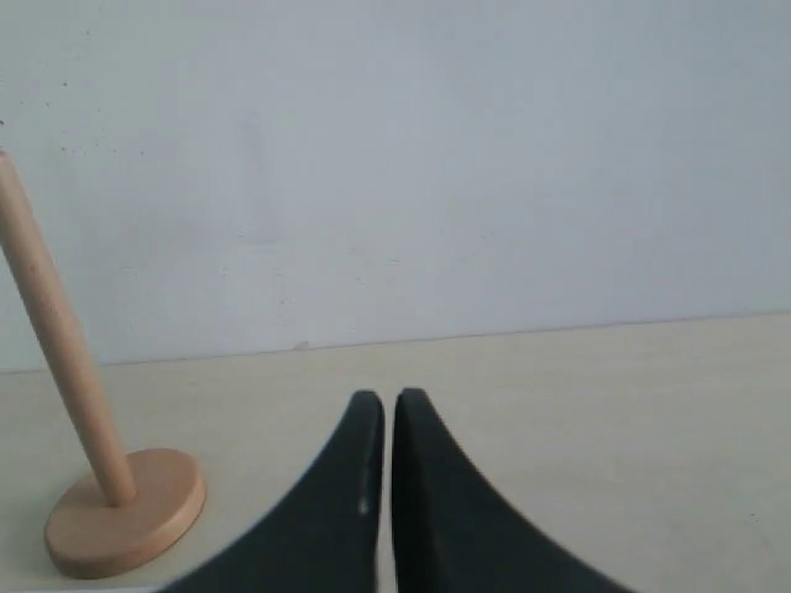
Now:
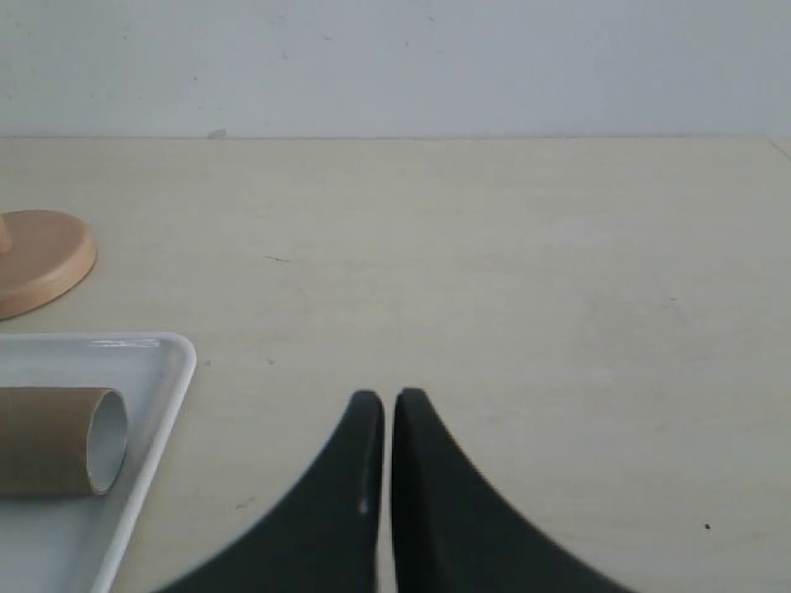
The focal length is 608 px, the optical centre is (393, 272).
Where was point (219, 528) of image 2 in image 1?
out of view
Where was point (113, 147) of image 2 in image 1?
[212, 366]
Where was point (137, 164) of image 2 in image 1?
[234, 384]
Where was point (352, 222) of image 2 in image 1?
hidden
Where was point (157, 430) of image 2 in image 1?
out of view
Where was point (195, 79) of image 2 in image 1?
[282, 303]
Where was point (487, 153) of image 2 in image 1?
[550, 347]
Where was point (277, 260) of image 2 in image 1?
hidden
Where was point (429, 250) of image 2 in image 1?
[506, 466]
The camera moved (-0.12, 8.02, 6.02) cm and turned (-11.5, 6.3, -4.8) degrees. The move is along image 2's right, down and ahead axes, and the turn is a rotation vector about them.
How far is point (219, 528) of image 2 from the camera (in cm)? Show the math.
Match in image 1: out of view, so can't triangulate
Depth by eye: about 29.5 cm
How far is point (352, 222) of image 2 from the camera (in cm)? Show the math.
Match in image 1: hidden, so can't triangulate
Depth by eye: about 53.0 cm
